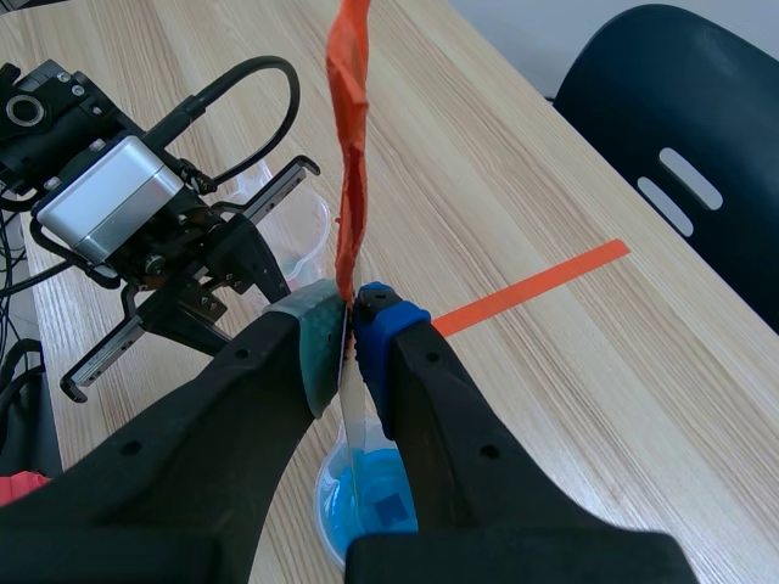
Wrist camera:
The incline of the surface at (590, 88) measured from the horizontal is 76°.
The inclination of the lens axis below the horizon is 60°.
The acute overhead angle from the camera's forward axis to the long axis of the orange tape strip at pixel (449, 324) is 61°.
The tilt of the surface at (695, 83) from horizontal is 45°.
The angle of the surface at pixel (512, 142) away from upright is 90°.
